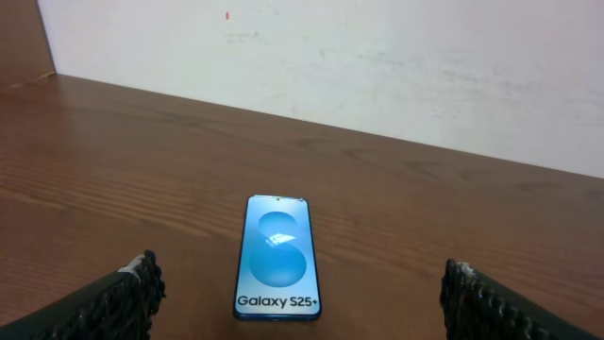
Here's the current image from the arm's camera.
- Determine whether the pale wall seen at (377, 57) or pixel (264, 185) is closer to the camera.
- Pixel (264, 185)
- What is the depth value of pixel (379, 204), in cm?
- Around 42.2 centimeters
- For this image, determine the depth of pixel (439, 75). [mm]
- Around 551 millimeters
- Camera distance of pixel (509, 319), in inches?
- Around 2.8 inches
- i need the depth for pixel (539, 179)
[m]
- Around 0.565 meters
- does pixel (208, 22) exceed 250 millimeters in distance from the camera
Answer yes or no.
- Yes
